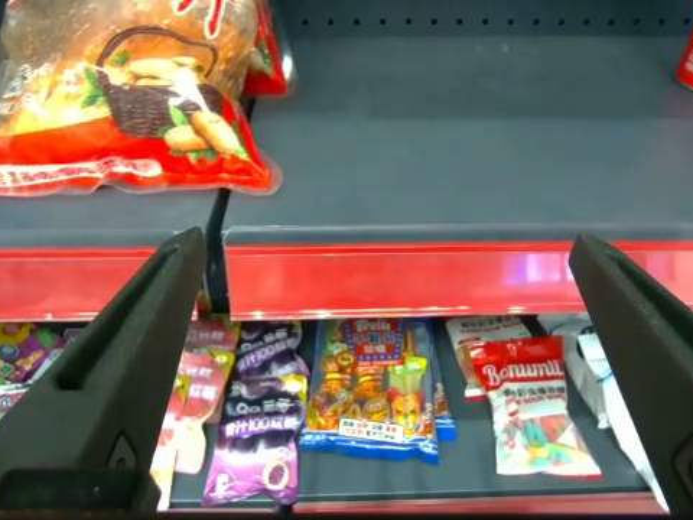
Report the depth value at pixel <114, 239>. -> around 0.23 m
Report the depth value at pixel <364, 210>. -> around 0.24 m
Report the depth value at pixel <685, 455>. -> around 0.08 m
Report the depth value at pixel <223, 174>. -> around 0.25 m
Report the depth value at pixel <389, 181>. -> around 0.26 m
